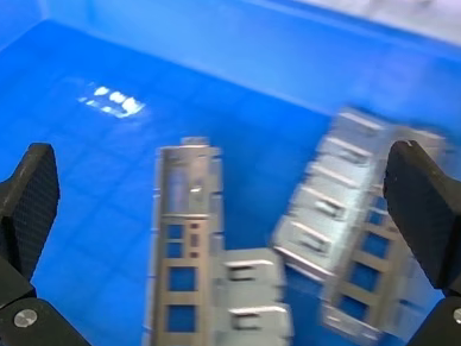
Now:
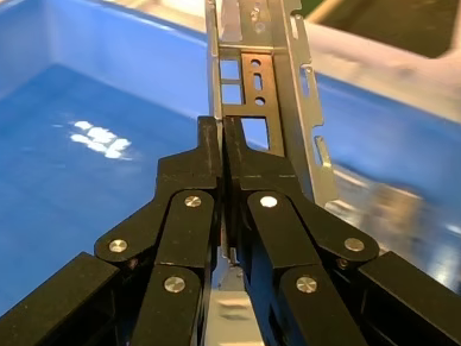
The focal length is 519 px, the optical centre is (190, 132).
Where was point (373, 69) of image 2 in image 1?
[389, 3]
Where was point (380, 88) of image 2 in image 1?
[397, 23]
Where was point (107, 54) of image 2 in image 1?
[98, 5]
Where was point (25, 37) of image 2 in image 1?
out of view
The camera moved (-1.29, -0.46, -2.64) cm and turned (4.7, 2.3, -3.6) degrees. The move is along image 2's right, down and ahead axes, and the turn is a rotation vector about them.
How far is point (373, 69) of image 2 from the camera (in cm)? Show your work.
In image 1: (389, 3)
Lens distortion: small
With the camera's turn undone = (389, 3) rotated by (-4.7, -2.3, 3.6) degrees = (369, 61)
Parallax in y = 61 - 69 = -8 px, too small to triangulate
Estimated depth ~ 47.7 cm
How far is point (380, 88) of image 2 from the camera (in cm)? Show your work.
In image 1: (397, 23)
Lens distortion: small
With the camera's turn undone = (397, 23) rotated by (-4.7, -2.3, 3.6) degrees = (376, 80)
Parallax in y = 80 - 88 = -8 px, too small to triangulate
Estimated depth ~ 45.7 cm
